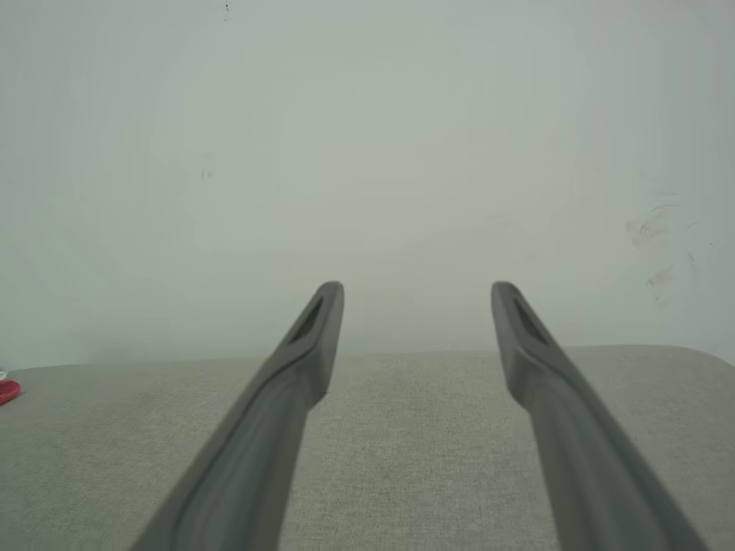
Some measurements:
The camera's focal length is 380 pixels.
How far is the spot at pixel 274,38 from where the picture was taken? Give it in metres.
0.574 m.

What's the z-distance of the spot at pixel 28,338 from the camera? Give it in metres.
0.866 m.

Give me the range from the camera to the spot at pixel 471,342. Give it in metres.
0.661 m.

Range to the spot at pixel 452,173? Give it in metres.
0.581 m.

